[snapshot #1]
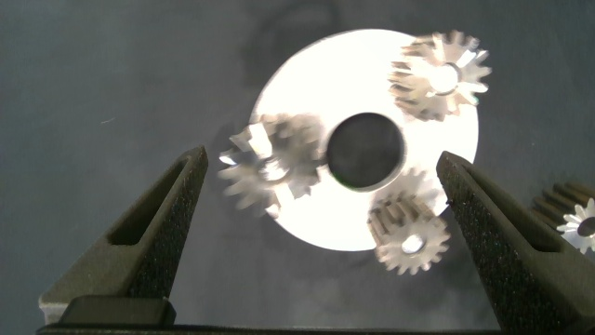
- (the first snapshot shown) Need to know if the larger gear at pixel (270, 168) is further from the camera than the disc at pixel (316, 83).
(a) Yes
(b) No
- (b) No
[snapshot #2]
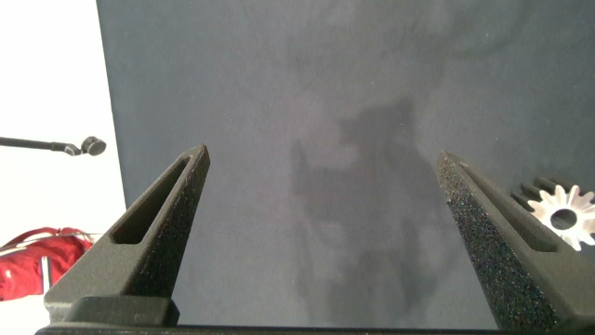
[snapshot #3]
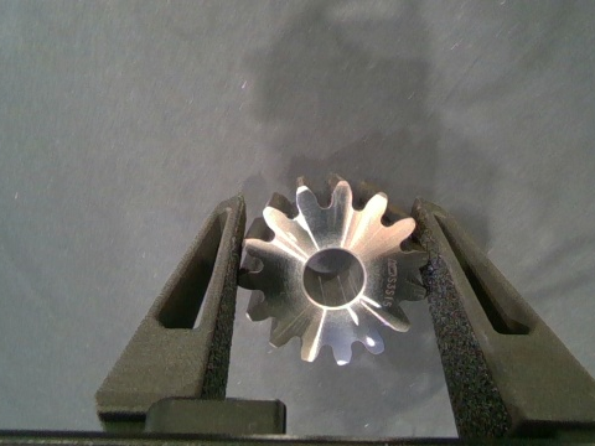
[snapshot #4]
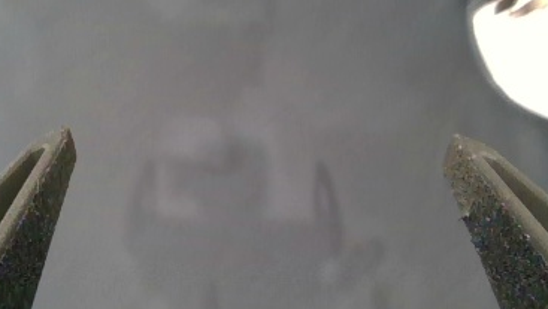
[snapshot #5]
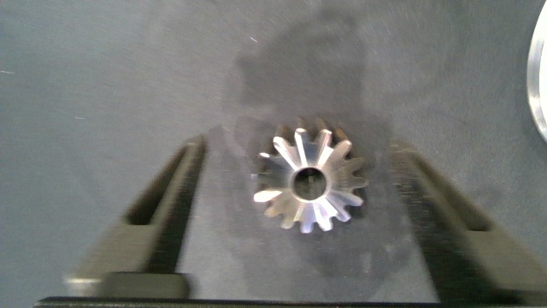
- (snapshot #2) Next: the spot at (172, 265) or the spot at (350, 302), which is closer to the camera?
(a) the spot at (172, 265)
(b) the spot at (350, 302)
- (a) the spot at (172, 265)
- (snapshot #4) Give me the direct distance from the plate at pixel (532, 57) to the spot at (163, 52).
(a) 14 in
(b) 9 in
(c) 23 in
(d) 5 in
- (b) 9 in
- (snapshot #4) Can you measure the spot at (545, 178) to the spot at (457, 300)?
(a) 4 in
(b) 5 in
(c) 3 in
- (a) 4 in
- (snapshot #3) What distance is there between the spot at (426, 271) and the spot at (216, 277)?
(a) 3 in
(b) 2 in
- (b) 2 in
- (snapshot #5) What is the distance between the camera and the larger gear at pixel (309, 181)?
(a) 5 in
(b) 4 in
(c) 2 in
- (a) 5 in
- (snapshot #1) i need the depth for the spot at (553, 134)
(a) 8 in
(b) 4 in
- (a) 8 in
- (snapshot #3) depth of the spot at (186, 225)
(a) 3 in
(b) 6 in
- (b) 6 in
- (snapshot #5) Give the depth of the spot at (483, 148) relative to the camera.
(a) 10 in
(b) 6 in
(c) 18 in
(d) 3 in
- (b) 6 in
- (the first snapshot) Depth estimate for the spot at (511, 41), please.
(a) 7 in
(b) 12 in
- (a) 7 in
